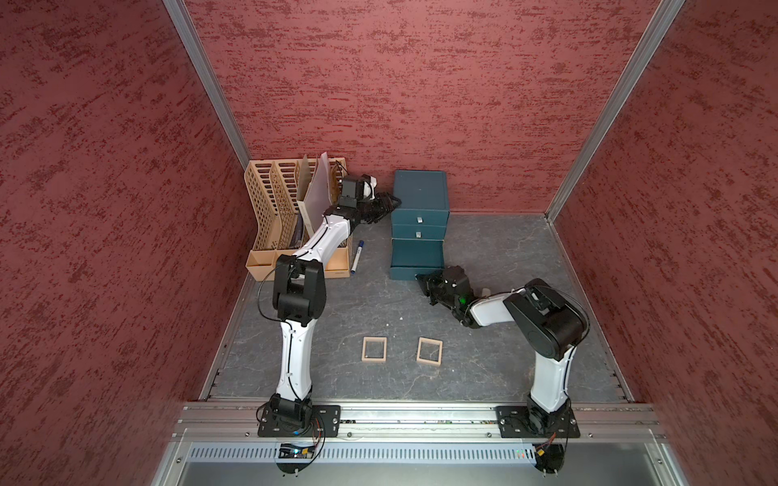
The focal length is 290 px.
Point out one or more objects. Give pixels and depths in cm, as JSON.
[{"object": "teal top drawer", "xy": [437, 217], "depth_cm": 96.2}, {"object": "pink folder", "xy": [319, 195], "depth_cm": 94.5}, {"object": "pink brooch box", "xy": [373, 348], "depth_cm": 88.0}, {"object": "tan plastic file organizer", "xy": [272, 184], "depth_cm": 99.1}, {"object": "brown cardboard divider", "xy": [303, 167], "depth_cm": 99.5}, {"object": "teal drawer cabinet", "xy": [423, 214], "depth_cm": 96.3}]
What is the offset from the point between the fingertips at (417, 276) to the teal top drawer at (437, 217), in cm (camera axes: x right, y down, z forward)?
6.4, -19.6, -1.9
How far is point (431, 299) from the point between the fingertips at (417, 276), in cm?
10.5
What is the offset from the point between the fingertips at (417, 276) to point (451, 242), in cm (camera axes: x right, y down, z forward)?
14.5, -11.3, 16.4
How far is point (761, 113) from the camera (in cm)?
54.9
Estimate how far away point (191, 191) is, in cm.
79.3
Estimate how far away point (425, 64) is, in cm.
81.6
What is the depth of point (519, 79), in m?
0.852
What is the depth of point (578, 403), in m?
0.799
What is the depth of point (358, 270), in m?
1.048
